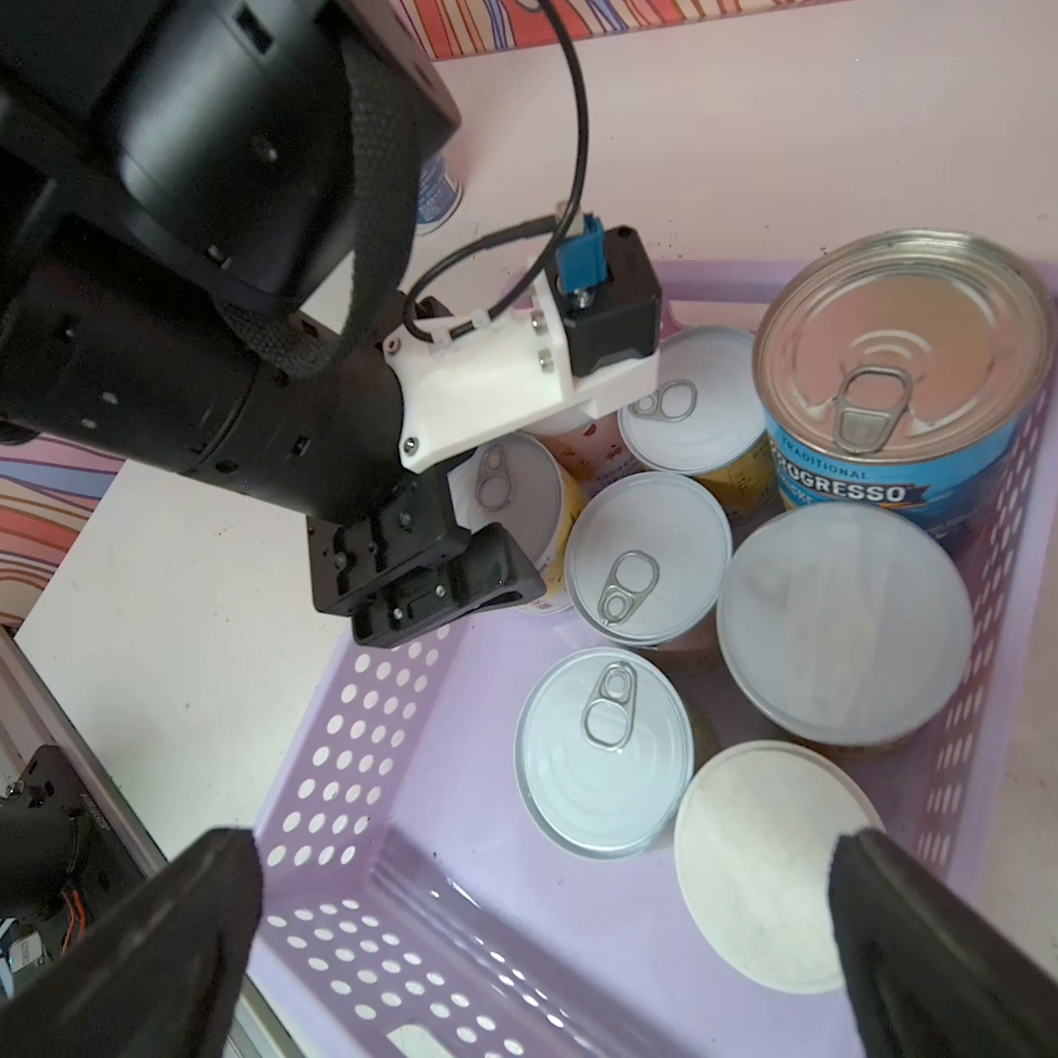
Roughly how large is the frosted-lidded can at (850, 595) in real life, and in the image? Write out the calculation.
Real span ≈ 7.6 cm
Edges: (821, 743), (868, 507)
Apparent span = √((868 - 821)² + (743 - 507)²) = 241 px
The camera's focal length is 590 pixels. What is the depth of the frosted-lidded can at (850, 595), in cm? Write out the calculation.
Distance = focal length × real span / apparent span = 590 × 7.6 / 241 = 18.6 cm
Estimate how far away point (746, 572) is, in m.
0.218
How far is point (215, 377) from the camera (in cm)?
15.9
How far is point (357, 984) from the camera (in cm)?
24.9
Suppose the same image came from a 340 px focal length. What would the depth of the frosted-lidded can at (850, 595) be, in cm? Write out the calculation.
Distance = focal length × real span / apparent span = 340 × 7.6 / 241 = 10.7 cm
